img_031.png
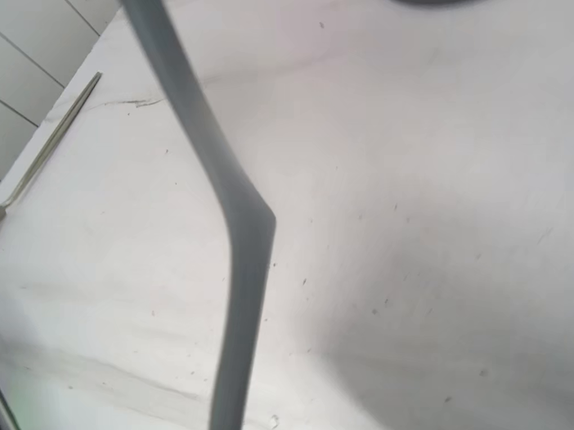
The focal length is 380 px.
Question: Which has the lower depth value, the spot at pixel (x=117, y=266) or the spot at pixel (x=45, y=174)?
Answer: In the depth comparison of the spot at pixel (x=117, y=266) and the spot at pixel (x=45, y=174), the closer one is the spot at pixel (x=117, y=266).

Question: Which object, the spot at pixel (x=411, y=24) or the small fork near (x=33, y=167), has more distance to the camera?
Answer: Out of the spot at pixel (x=411, y=24) and the small fork near (x=33, y=167), the one further from the camera is the small fork near (x=33, y=167).

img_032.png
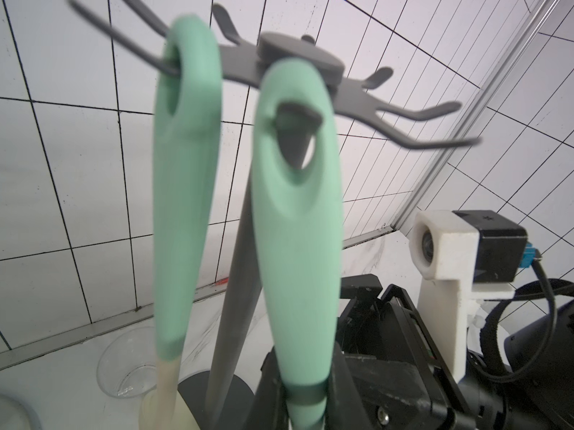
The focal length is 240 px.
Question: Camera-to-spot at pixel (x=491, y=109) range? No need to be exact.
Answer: The distance from the camera to the spot at pixel (x=491, y=109) is 0.60 meters.

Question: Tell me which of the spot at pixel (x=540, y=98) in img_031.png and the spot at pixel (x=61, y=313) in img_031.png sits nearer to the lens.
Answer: Comparing the spot at pixel (x=540, y=98) in img_031.png and the spot at pixel (x=61, y=313) in img_031.png, the smaller distance from the camera belongs to the spot at pixel (x=540, y=98) in img_031.png.

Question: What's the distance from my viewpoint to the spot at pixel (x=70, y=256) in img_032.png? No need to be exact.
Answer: The spot at pixel (x=70, y=256) in img_032.png appears at a camera distance of 0.34 meters.

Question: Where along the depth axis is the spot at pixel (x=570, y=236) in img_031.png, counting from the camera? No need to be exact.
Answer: The spot at pixel (x=570, y=236) in img_031.png appears at a camera distance of 0.19 meters.

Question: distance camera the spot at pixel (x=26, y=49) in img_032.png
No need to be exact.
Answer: The depth of the spot at pixel (x=26, y=49) in img_032.png is 0.21 meters.

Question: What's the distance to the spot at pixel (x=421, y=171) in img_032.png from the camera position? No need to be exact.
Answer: From the lens, the spot at pixel (x=421, y=171) in img_032.png is about 0.71 meters away.

